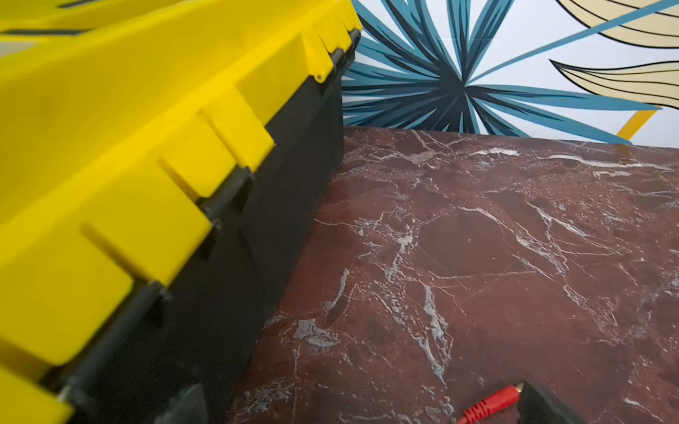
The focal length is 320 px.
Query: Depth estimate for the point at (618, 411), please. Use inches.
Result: It's roughly 6.7 inches from the lens.
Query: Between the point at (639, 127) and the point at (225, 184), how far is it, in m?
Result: Estimated: 0.477 metres.
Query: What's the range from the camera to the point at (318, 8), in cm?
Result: Roughly 23.0 centimetres.
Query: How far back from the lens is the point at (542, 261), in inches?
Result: Around 9.8 inches.
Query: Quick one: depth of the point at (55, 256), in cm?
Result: Roughly 7.5 centimetres from the viewpoint.
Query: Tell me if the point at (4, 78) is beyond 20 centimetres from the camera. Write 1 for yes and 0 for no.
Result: 0
